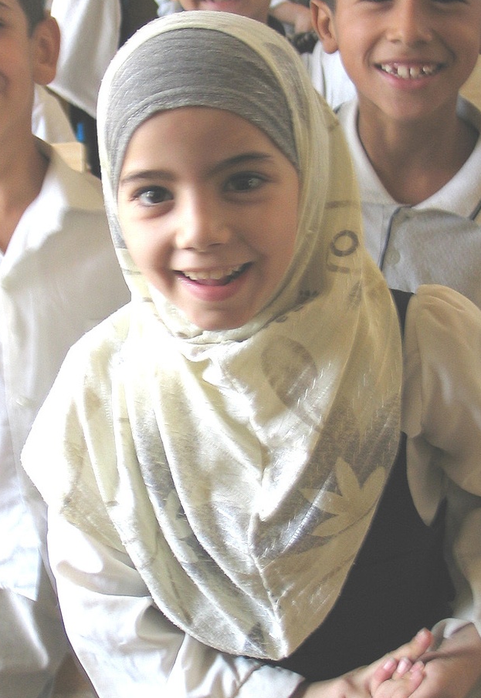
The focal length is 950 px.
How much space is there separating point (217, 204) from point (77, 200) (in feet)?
1.52

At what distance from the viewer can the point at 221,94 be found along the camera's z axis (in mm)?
733

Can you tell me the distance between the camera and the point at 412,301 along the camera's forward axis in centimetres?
86

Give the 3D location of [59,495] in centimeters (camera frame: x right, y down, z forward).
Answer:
(-17, 14, 88)

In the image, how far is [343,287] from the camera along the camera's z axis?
790 millimetres

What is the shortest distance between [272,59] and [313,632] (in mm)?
528

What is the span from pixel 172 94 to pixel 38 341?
498 millimetres

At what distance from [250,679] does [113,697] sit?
0.47 feet

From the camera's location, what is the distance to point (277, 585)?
0.85 metres

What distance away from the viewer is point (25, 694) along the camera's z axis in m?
1.28

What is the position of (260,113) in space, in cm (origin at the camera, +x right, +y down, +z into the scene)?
(2, -19, 75)

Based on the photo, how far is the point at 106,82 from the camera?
2.67 feet

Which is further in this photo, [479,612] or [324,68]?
[324,68]

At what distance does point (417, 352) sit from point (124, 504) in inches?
11.7

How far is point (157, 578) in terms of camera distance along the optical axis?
88cm

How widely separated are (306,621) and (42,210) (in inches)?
23.0

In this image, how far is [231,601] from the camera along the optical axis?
34.6 inches

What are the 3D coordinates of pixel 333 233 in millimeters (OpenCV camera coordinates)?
(78, -98, 809)

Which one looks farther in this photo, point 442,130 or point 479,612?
point 442,130

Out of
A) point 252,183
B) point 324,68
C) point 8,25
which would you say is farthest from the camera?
point 324,68

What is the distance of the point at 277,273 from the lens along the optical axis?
78cm

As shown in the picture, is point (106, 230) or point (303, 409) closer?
point (303, 409)

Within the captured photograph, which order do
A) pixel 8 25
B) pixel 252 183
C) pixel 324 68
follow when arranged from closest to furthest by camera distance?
pixel 252 183, pixel 8 25, pixel 324 68
